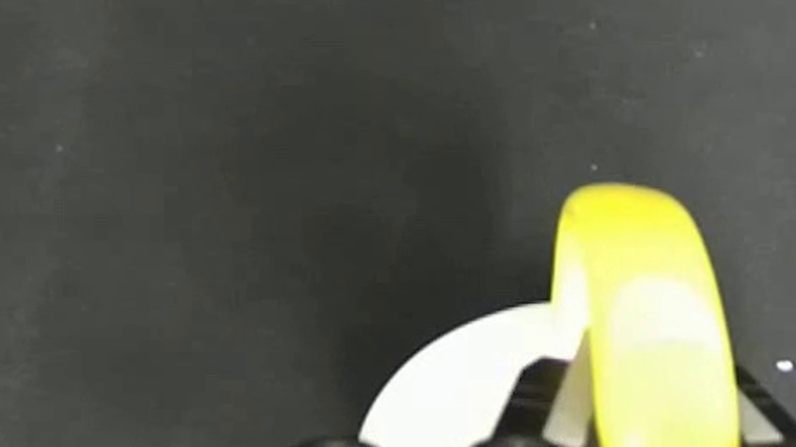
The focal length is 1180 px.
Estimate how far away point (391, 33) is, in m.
0.21
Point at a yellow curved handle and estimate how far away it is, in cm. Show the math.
Location: (631, 270)
Edges: (596, 436), (737, 404)
Apparent span = √((737 − 596)² + (436 − 404)²) = 145 px
Actual span ≈ 1.7 cm
Distance = focal length × actual span ÷ apparent span = 1180 × 1.7 ÷ 145 = 13.8 cm
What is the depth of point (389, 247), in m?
0.23
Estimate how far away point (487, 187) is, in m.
0.22
